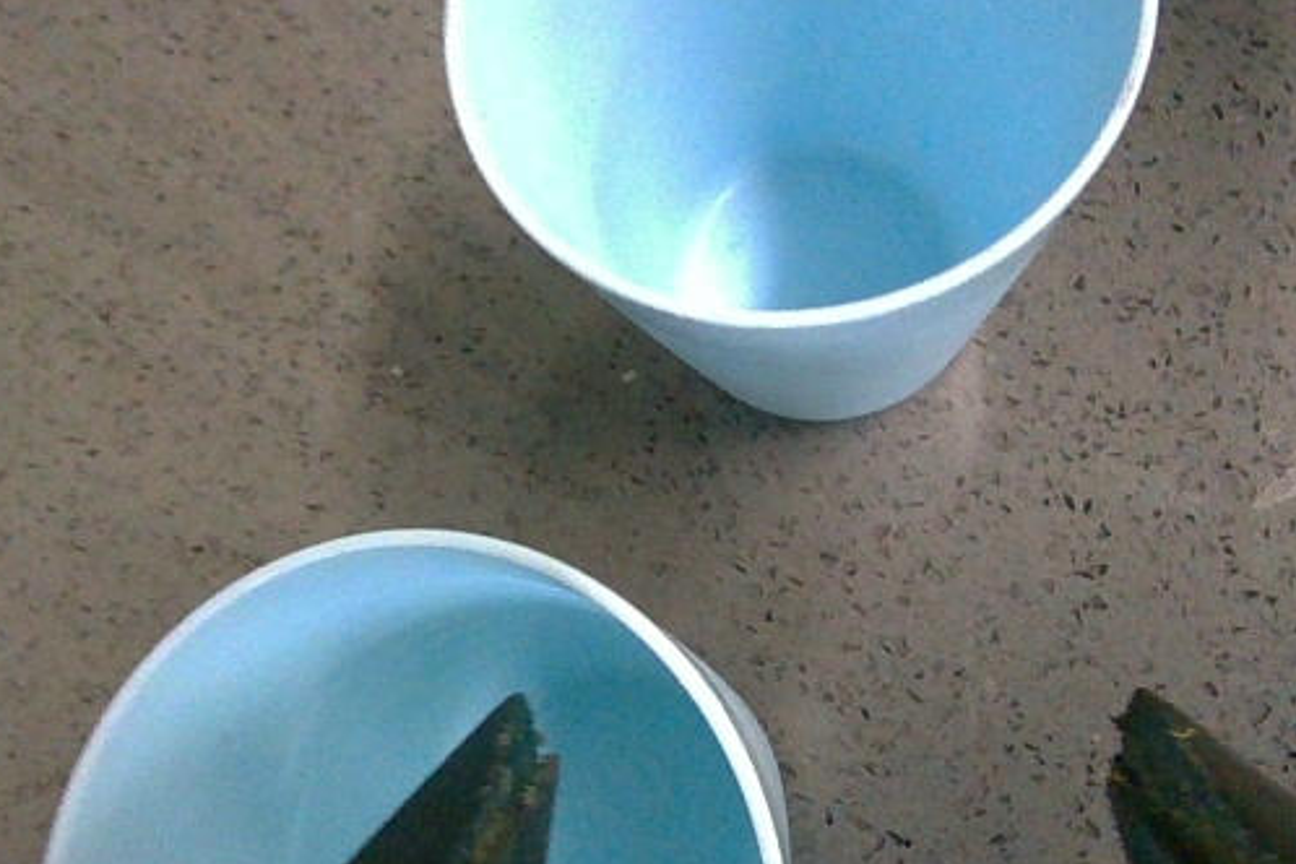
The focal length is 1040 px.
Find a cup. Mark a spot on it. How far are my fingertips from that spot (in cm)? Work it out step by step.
Where the fingertips would meet: at (806, 707), depth ≈ 10.2 cm
Cup: at (795, 94), depth ≈ 17.8 cm
Ahead = object depth - fingertip depth = 17.8 - 10.2 = 7.6 cm
Right of the fingertips ≈ 0.5 cm
Down from the fingertips ≈ -8.9 cm
Straight-line distance = √(ahead² + right² + down²) = √(7.6² + 0.5² + (-8.9)²) = 11.7 cm
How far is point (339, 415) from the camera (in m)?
0.203
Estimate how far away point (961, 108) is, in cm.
16.3
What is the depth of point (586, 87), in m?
0.144
